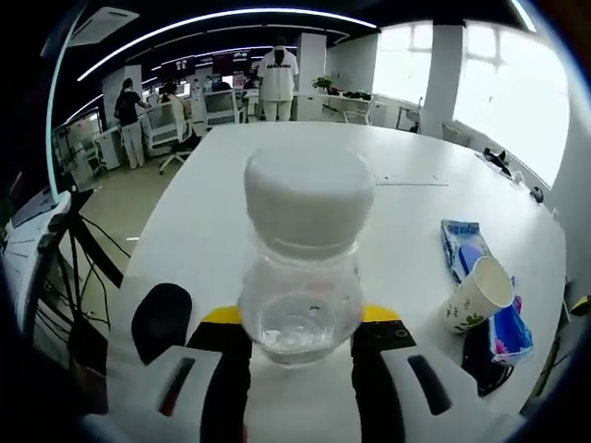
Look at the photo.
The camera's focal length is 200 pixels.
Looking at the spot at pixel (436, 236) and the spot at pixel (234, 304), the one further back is the spot at pixel (436, 236).
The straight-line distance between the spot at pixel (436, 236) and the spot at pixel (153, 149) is 2.69 metres.
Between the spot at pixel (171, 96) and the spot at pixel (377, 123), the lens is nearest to the spot at pixel (171, 96).
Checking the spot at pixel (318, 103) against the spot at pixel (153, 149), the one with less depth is the spot at pixel (153, 149).
